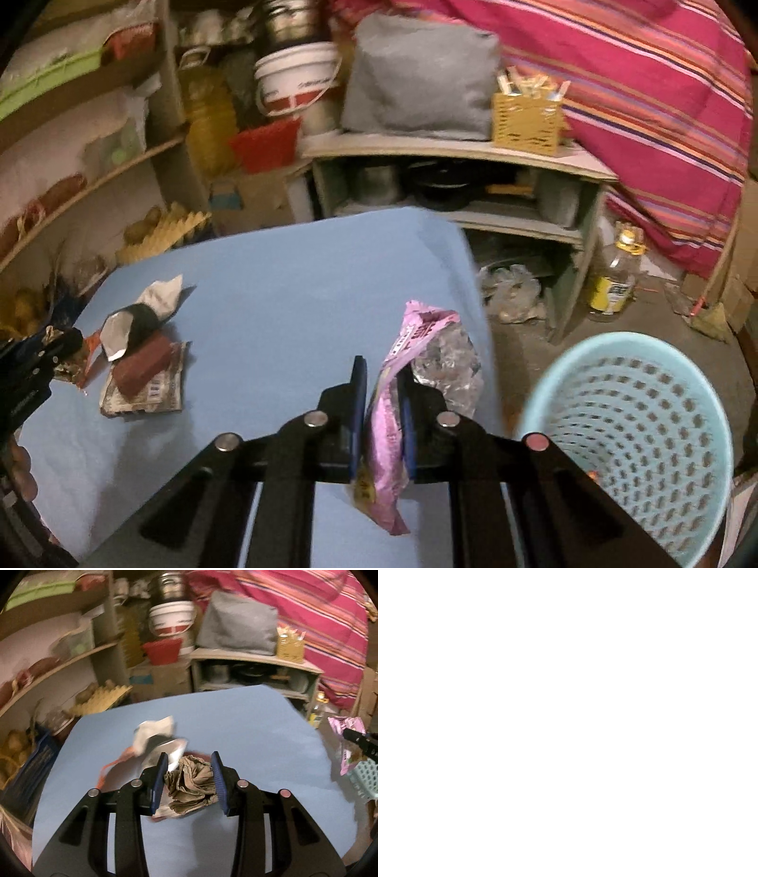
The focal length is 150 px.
closer: the surface at (147,607) or the blue bench located at (235,724) = The blue bench located at (235,724)
the surface at (175,761) distance to camera = 193 mm
the surface at (260,777) camera range = 213 mm
farther of the surface at (165,743) and the surface at (222,737) = The surface at (222,737)
distance from camera to the surface at (112,807) = 60 mm
range to the surface at (83,719) = 424 mm
